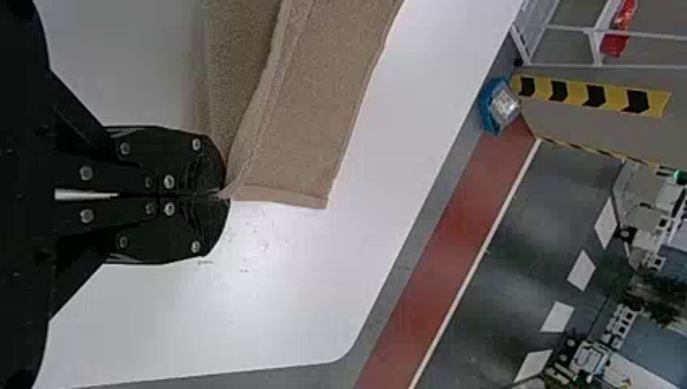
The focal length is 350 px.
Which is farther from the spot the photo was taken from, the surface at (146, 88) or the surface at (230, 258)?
surface at (230, 258)
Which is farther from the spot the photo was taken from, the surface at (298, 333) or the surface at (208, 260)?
surface at (298, 333)
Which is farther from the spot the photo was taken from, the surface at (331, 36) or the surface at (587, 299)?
surface at (587, 299)
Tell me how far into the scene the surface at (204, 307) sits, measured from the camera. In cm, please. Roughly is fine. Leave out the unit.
38
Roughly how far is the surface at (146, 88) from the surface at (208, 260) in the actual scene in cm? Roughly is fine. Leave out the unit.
17
